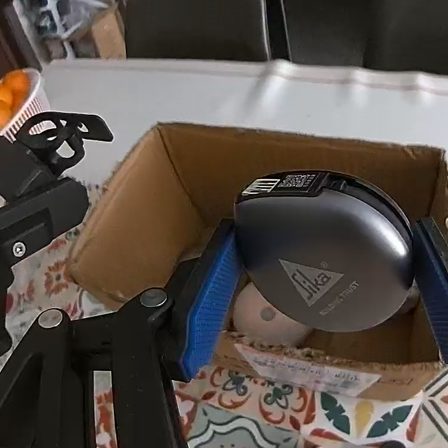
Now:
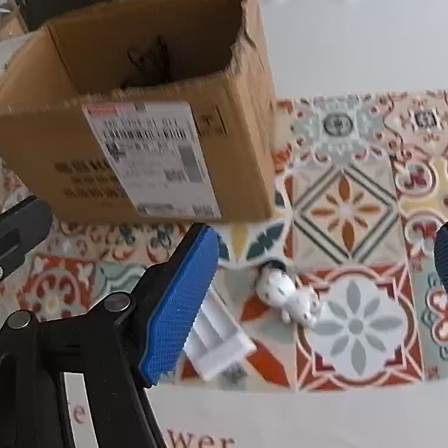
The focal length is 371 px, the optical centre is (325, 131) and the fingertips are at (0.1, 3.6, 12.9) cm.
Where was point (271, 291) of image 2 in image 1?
out of view
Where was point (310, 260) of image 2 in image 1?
[430, 445]
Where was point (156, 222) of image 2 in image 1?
[273, 380]
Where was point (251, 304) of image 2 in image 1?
out of view
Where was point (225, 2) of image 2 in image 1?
[407, 166]
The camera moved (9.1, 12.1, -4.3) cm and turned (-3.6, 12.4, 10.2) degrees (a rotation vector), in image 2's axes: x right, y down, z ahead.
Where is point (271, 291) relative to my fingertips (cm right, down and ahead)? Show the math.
Same point in image 1: out of view, so can't triangulate
Estimated depth ~ 24.2 cm
Right of the camera ~ -3.8 cm
Down from the camera ~ 11.3 cm
Offset = (right, down, depth) - fingertips = (-3.8, 11.3, 24.2) - (0.1, 3.6, 12.9) = (-3.9, 7.7, 11.3) cm
Would the fingertips close on that exact spot? no
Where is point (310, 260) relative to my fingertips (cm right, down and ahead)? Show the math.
Same point in image 1: (430, 445)
Lens distortion: too large to triangulate
Estimated depth ~ 28.6 cm
Right of the camera ~ -1.2 cm
Down from the camera ~ 10.4 cm
Offset = (right, down, depth) - fingertips = (-1.2, 10.4, 28.6) - (0.1, 3.6, 12.9) = (-1.3, 6.8, 15.7) cm
Would the fingertips close on that exact spot? no
